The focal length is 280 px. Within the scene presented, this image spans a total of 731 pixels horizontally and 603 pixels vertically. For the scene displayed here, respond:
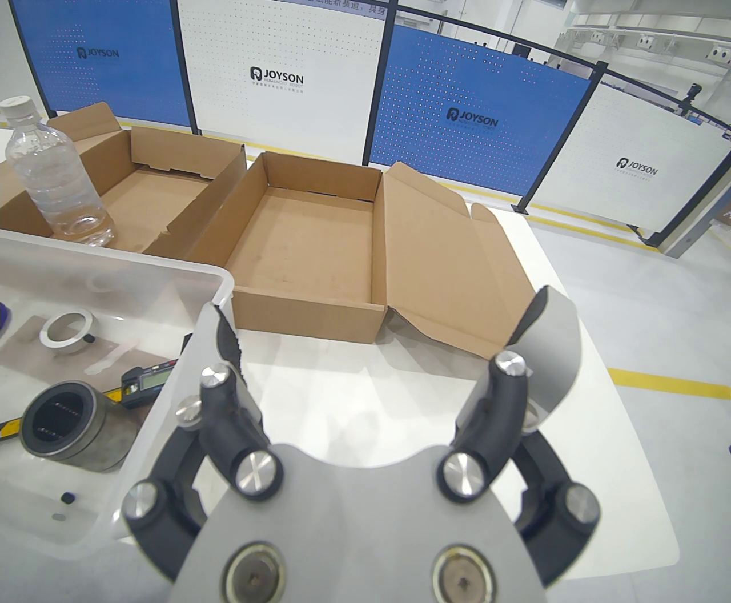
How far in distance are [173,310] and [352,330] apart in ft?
0.622

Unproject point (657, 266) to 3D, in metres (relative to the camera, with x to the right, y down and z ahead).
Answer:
(2.499, -0.205, 2.170)

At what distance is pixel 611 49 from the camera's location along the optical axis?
2215 millimetres

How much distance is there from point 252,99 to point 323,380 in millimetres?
2549

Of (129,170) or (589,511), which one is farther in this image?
(129,170)

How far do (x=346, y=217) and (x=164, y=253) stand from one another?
27.8 centimetres

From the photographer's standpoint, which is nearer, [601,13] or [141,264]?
[141,264]

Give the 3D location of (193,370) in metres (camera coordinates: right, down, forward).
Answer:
(-0.053, 0.025, 0.083)

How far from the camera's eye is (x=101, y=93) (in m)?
2.101

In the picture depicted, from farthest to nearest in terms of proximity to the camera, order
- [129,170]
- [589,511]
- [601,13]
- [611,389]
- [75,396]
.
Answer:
[601,13] → [129,170] → [611,389] → [75,396] → [589,511]

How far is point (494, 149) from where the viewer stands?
2.154m

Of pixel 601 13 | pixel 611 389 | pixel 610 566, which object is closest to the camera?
pixel 610 566

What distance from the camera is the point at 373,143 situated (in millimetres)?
2236

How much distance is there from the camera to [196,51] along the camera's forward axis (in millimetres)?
1868

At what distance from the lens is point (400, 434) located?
260mm

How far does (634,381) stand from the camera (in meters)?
1.323

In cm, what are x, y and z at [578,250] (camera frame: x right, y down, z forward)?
(169.6, -31.1, 209.6)

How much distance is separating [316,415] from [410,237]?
0.252m

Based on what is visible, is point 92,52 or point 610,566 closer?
point 610,566

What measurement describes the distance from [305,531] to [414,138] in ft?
8.243

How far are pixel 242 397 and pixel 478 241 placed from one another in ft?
1.577

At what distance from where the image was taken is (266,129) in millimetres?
2244

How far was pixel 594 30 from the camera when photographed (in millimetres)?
2174
